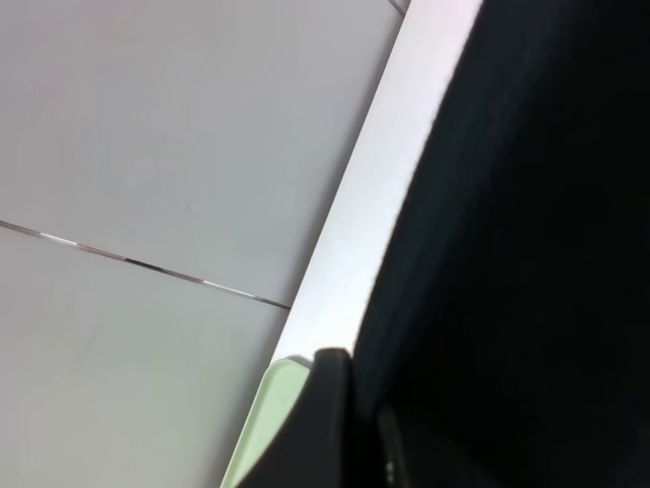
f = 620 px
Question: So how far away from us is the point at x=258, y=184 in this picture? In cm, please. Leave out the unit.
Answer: 73.5

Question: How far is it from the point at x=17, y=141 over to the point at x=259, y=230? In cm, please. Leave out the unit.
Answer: 29.2

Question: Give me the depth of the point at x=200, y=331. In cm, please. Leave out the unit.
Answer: 73.2

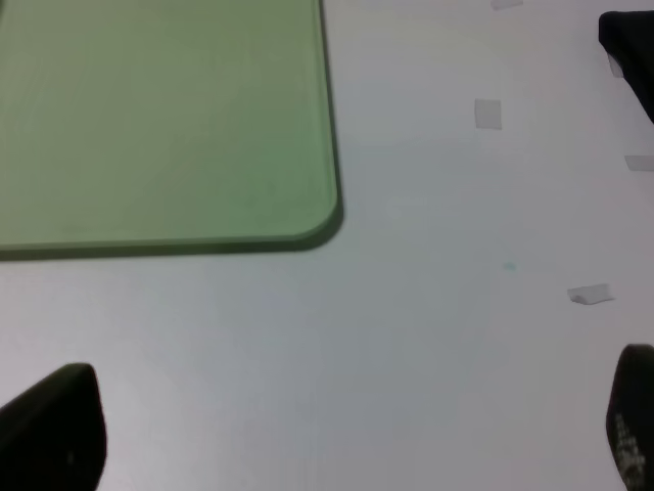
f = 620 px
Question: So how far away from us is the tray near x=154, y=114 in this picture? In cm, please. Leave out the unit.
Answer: 46.4

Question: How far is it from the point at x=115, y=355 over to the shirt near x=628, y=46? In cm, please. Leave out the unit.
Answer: 44.0

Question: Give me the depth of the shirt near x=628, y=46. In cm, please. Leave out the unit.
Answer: 49.1

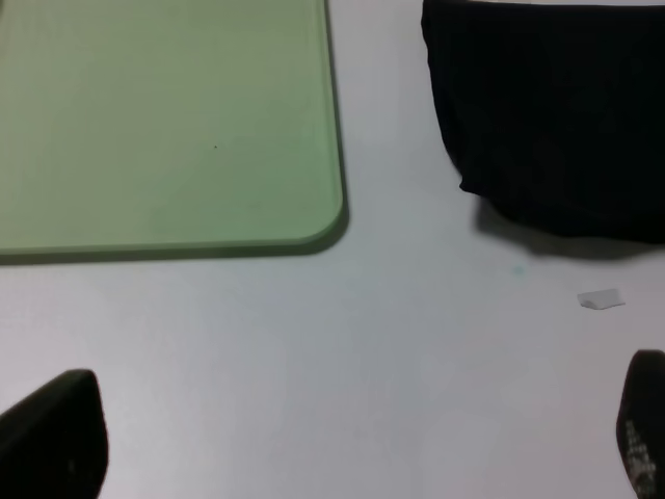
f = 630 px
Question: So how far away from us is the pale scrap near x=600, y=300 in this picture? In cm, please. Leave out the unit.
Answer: 40.6

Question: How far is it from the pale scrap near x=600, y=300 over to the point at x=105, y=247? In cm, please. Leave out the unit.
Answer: 31.7

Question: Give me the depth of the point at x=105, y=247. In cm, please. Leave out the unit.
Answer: 40.6

